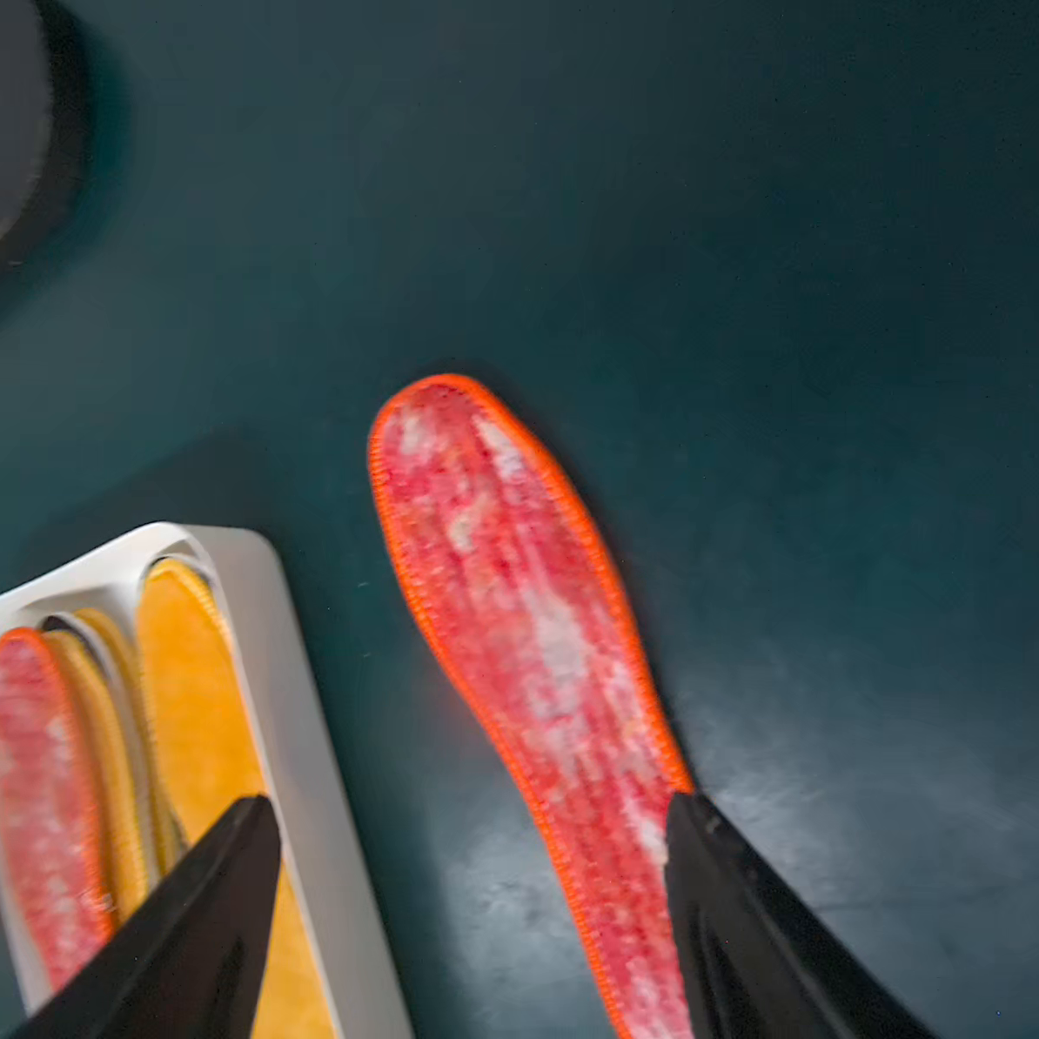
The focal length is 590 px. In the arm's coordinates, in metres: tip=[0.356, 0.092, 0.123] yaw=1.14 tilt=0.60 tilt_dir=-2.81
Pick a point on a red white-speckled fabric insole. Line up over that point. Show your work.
Red white-speckled fabric insole: pixel (492, 540)
Spot straight below the gripper: (604, 662)
Error right in the picture ≈ -0.038 m
Error up in the picture ≈ 0.035 m
Picture right, in the arm's axes = (cos(yaw), sin(yaw)) = (cos(1.14), sin(1.14)) = (0.418, 0.909)
Picture up, in the arm's axes = (-sin(yaw), cos(yaw)) = (-0.909, 0.418)
Move = error right × picture right + error up × picture up = -0.038 × (0.418, 0.909) + 0.035 × (-0.909, 0.418) = (-0.048, -0.020) m
Target = tip + move = (0.356, 0.092) + (-0.048, -0.020) = (0.308, 0.072) m
Length of the move = √((-0.048)² + (-0.020)²) = 0.052 m
Lined up already (within 0.02 m)? 0.052 ≥ 0.02, so no
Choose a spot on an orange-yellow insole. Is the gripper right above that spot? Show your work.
Orange-yellow insole: pixel (203, 743)
Spot straight below the gripper: (604, 662)
Error right in the picture ≈ -0.148 m
Error up in the picture ≈ -0.042 m
Picture right, in the arm's axes = (cos(yaw), sin(yaw)) = (cos(1.14), sin(1.14)) = (0.418, 0.909)
Picture up, in the arm's axes = (-sin(yaw), cos(yaw)) = (-0.909, 0.418)
Move = error right × picture right + error up × picture up = -0.148 × (0.418, 0.909) + (-0.042) × (-0.909, 0.418) = (-0.024, -0.152) m
Target = tip + move = (0.356, 0.092) + (-0.024, -0.152) = (0.332, -0.060) m
Length of the move = √((-0.024)² + (-0.152)²) = 0.154 m
Lined up (within 0.02 m)? 0.154 ≥ 0.02, so no
